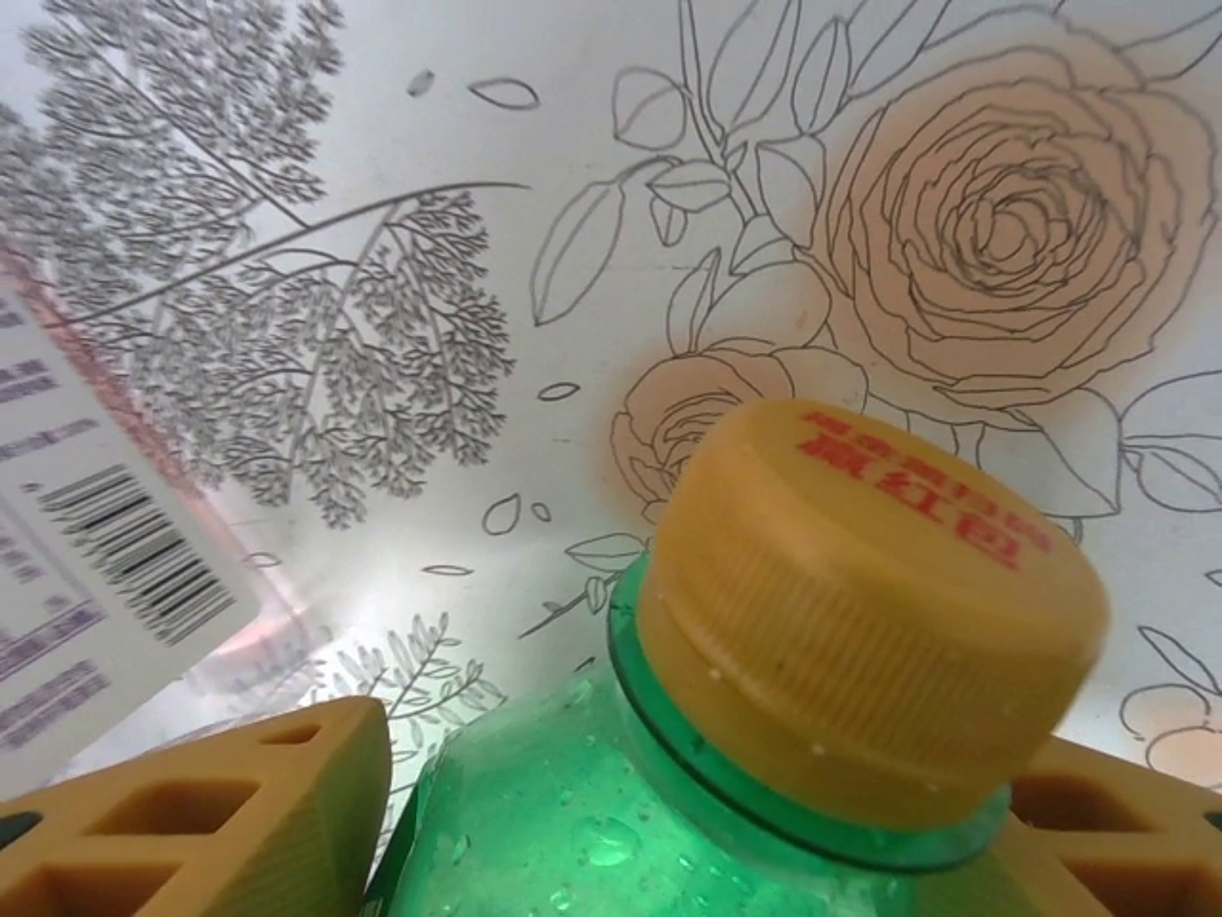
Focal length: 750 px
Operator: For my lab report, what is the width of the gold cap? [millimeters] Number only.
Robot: 33
